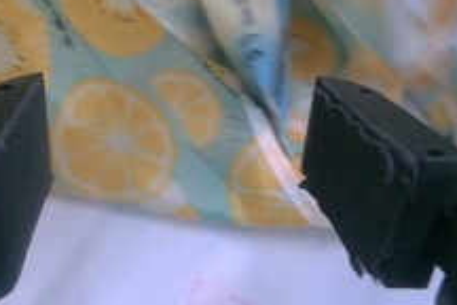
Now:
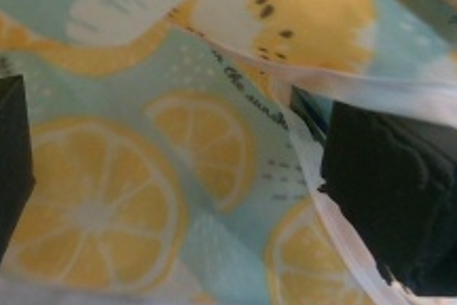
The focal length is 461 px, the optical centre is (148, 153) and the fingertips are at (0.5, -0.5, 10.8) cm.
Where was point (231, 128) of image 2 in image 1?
[204, 94]
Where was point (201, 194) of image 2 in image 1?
[186, 138]
